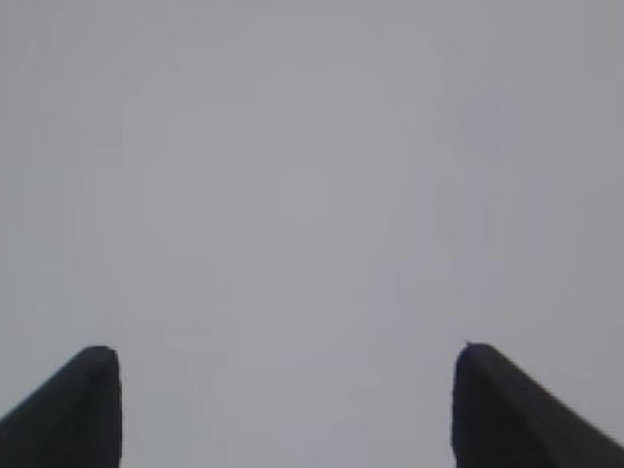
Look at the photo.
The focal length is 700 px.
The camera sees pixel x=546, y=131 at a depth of 0.513 metres.
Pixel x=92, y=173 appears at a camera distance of 0.497 metres.
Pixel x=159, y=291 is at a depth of 0.510 metres.
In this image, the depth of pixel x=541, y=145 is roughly 0.514 metres.
